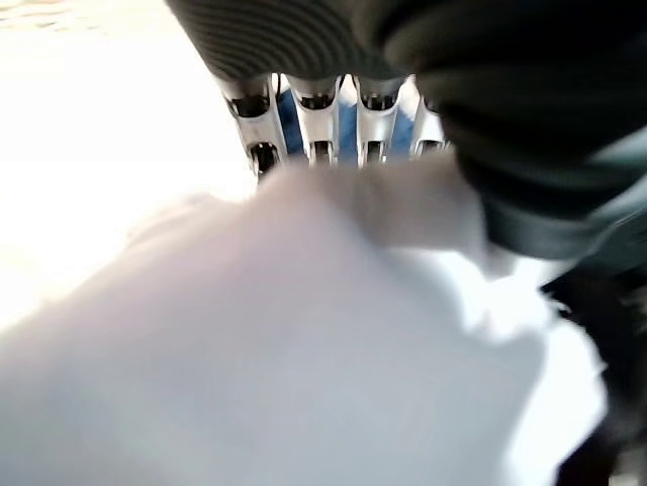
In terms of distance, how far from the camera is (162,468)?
8.4 centimetres

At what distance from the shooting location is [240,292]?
99 mm

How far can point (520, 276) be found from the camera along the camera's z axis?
8.1 centimetres

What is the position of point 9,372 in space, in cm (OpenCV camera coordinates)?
(-8.7, 3.0, 8.6)

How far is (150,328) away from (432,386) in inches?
3.23

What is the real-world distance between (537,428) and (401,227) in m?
0.065

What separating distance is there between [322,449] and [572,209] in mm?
70

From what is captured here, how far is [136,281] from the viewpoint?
3.70 inches

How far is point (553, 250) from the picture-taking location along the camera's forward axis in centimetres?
6.9

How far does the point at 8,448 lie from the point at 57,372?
0.065 feet

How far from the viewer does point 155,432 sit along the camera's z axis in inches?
3.52

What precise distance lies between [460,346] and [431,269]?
21mm

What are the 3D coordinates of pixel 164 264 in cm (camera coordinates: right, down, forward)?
(-4.8, 0.1, 9.3)

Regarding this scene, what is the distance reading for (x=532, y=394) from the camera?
8.2 cm

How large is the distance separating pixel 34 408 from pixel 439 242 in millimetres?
119

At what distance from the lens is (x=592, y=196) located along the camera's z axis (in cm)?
5.4

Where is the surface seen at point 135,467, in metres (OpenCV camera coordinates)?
(-0.053, 0.056, 0.087)

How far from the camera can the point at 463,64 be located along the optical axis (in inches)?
2.33
